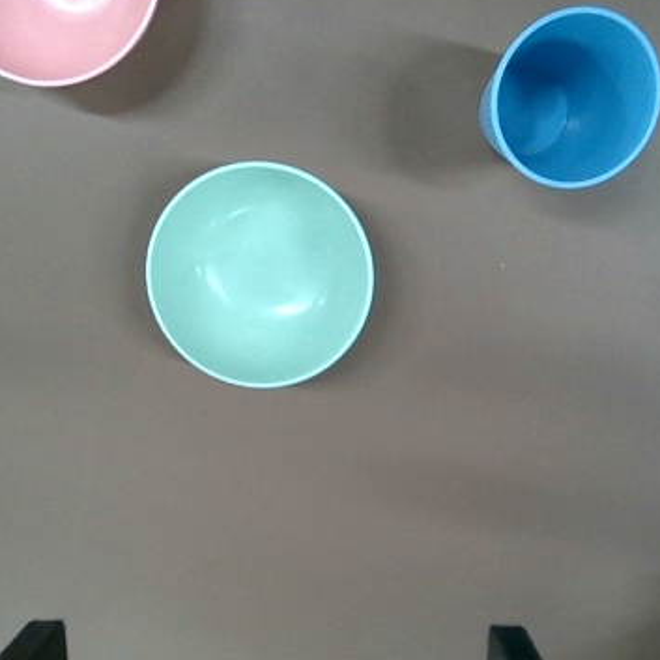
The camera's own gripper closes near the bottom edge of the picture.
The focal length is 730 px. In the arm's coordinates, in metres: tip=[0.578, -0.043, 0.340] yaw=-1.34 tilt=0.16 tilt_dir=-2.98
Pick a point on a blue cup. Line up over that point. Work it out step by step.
Blue cup: pixel (574, 94)
Spot straight below the gripper: (315, 337)
Offset right in the picture ≈ 0.158 m
Offset up in the picture ≈ 0.146 m
Picture right, in the arm's axes = (cos(yaw), sin(yaw)) = (cos(-1.34), sin(-1.34)) = (0.229, -0.973)
Picture up, in the arm's axes = (-sin(yaw), cos(yaw)) = (0.973, 0.229)
Move = offset right × picture right + offset up × picture up = 0.158 × (0.229, -0.973) + 0.146 × (0.973, 0.229) = (0.178, -0.120) m
New position = tip + move = (0.578, -0.043) + (0.178, -0.120) = (0.756, -0.163) m
Length of the move = √(0.178² + (-0.120)²) = 0.215 m
Lined up to begin with (within 0.02 m)? 0.215 ≥ 0.02, so no
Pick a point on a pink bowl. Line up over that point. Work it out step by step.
Pink bowl: pixel (47, 6)
Spot straight below the gripper: (315, 337)
Offset right in the picture ≈ -0.157 m
Offset up in the picture ≈ 0.198 m
Picture right, in the arm's axes = (cos(yaw), sin(yaw)) = (cos(-1.34), sin(-1.34)) = (0.229, -0.973)
Picture up, in the arm's axes = (-sin(yaw), cos(yaw)) = (0.973, 0.229)
Move = offset right × picture right + offset up × picture up = -0.157 × (0.229, -0.973) + 0.198 × (0.973, 0.229) = (0.157, 0.198) m
New position = tip + move = (0.578, -0.043) + (0.157, 0.198) = (0.735, 0.155) m
Length of the move = √(0.157² + 0.198²) = 0.253 m
Lined up to begin with (within 0.02 m)? 0.253 ≥ 0.02, so no
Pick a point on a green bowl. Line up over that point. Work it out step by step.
Green bowl: pixel (258, 268)
Spot straight below the gripper: (315, 337)
Offset right in the picture ≈ -0.038 m
Offset up in the picture ≈ 0.041 m
Picture right, in the arm's axes = (cos(yaw), sin(yaw)) = (cos(-1.34), sin(-1.34)) = (0.229, -0.973)
Picture up, in the arm's axes = (-sin(yaw), cos(yaw)) = (0.973, 0.229)
Move = offset right × picture right + offset up × picture up = -0.038 × (0.229, -0.973) + 0.041 × (0.973, 0.229) = (0.031, 0.046) m
New position = tip + move = (0.578, -0.043) + (0.031, 0.046) = (0.609, 0.003) m
Length of the move = √(0.031² + 0.046²) = 0.055 m
Lined up to begin with (within 0.02 m)? 0.055 ≥ 0.02, so no
